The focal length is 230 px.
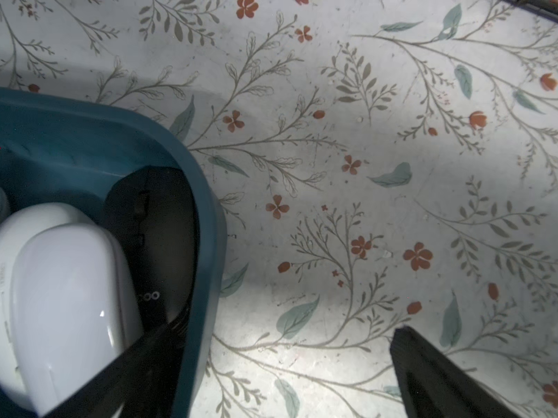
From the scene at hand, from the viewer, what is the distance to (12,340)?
0.101 metres

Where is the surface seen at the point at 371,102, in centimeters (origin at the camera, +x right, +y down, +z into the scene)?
(6.4, -6.8, 15.7)

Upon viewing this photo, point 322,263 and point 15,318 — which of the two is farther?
point 322,263

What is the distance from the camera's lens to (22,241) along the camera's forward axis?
12.4 cm

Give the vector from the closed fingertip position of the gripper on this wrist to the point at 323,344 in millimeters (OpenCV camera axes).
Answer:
(24, 29, 50)

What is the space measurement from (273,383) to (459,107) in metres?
0.206

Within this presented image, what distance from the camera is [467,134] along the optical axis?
15.2 centimetres

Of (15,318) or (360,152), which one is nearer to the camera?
(15,318)

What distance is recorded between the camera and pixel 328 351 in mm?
145

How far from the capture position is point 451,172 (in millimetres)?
151

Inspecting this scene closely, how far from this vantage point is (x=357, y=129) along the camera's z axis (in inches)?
6.15

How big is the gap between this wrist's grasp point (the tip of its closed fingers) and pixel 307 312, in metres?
0.055

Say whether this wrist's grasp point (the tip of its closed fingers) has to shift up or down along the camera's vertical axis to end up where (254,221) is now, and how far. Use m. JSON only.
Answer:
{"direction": "up", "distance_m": 0.042}

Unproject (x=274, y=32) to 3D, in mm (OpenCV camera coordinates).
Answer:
(-3, -117, 165)

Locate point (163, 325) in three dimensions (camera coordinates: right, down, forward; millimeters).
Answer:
(-45, 43, 95)

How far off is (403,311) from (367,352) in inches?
1.25

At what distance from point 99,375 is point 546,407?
22.6 cm

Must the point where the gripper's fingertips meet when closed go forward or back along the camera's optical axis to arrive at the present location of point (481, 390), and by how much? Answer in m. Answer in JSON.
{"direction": "back", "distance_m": 0.034}

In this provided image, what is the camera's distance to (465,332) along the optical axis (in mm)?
139

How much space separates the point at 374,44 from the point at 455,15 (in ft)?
0.204

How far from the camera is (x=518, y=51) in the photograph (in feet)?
0.511

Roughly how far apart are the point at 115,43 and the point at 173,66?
47 millimetres

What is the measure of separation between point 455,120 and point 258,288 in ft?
0.547

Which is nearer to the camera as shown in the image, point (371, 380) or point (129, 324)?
point (129, 324)

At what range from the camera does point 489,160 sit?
5.92 inches
